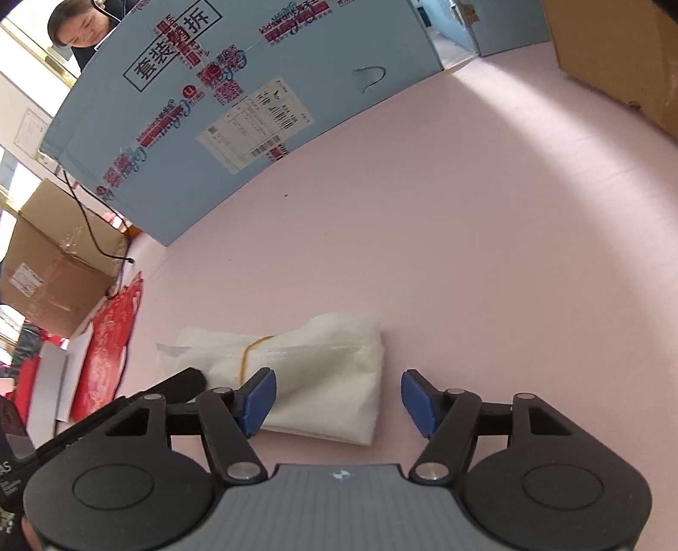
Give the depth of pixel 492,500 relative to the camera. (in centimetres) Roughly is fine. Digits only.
4
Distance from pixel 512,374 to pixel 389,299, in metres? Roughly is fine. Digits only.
0.09
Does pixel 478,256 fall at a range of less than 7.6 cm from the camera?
no
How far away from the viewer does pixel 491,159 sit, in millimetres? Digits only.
206
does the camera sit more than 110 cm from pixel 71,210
no
